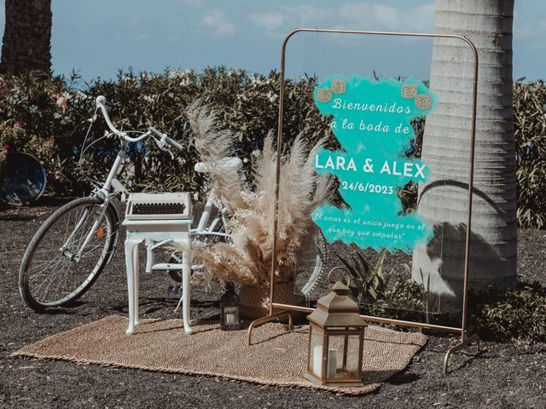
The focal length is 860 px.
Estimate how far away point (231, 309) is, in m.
5.758
